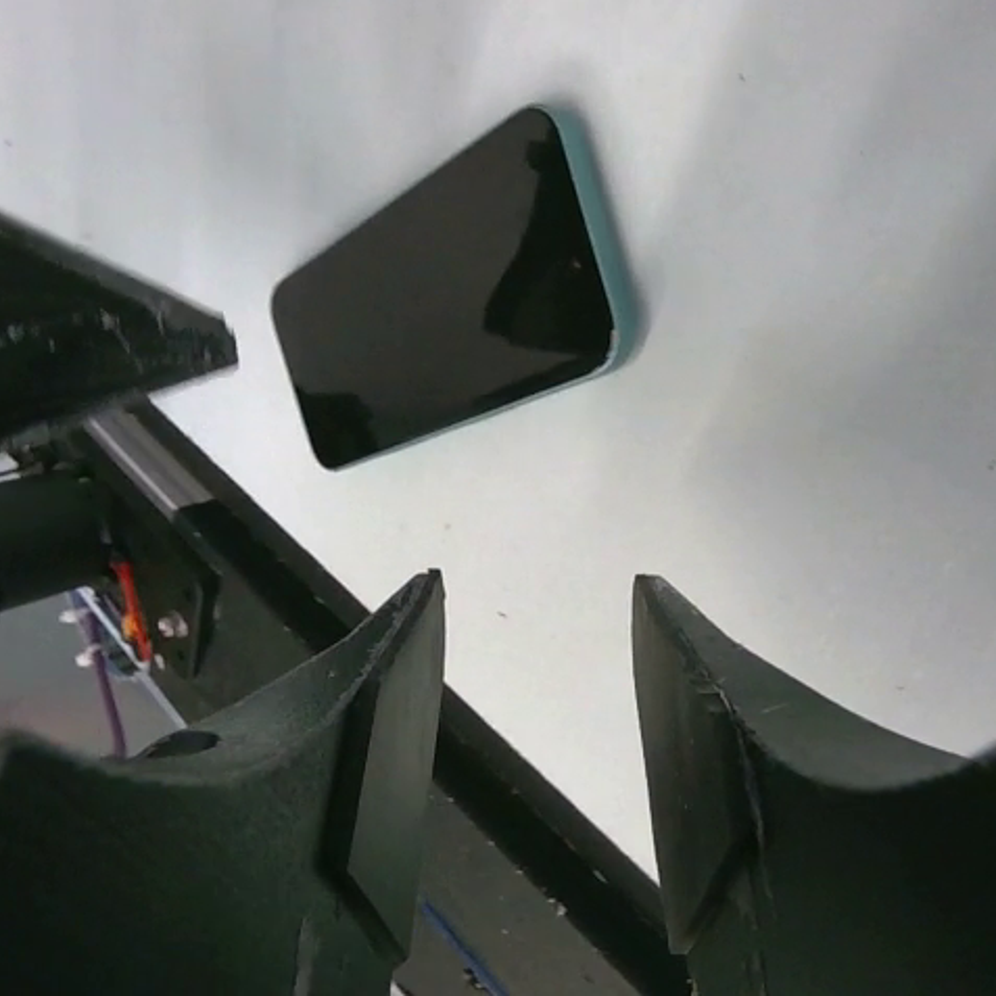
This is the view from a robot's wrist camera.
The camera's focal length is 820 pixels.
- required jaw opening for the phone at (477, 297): 6.9 centimeters
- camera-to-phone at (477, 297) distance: 23.0 centimeters
